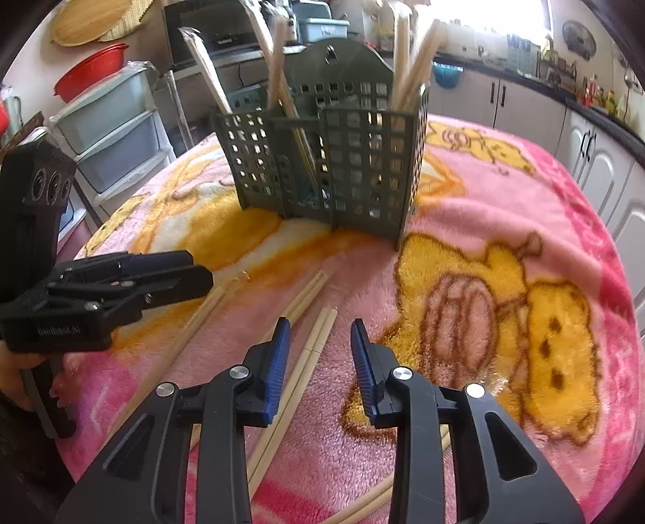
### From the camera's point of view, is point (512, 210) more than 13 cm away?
Yep.

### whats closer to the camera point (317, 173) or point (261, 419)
point (261, 419)

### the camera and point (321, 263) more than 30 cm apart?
Nope.

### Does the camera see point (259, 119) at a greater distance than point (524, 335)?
Yep.

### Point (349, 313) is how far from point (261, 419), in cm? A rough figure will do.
10

